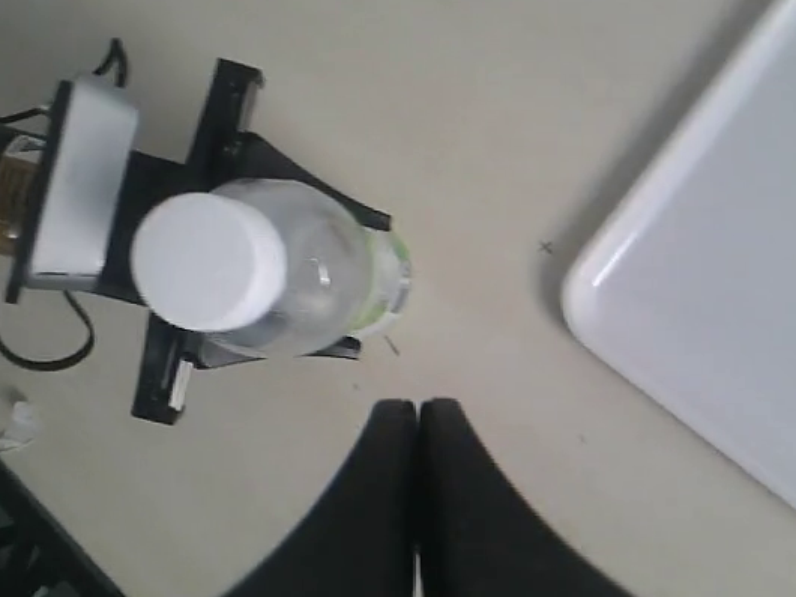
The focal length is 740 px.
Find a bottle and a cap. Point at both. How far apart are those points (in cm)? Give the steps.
Bottle: at (265, 266), depth: about 21.5 cm
Cap: at (208, 262), depth: about 21.2 cm
Offset across the image: about 1.6 cm
Depth offset = 21.5 - 21.2 = 0.3 cm
Straight-line distance = sqrt(offset across the image^2 + depth offset^2) = sqrt(1.6^2 + 0.3^2) = 1.6 cm
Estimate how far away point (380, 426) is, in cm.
10.5
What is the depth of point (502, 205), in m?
0.430
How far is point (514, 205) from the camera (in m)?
0.428
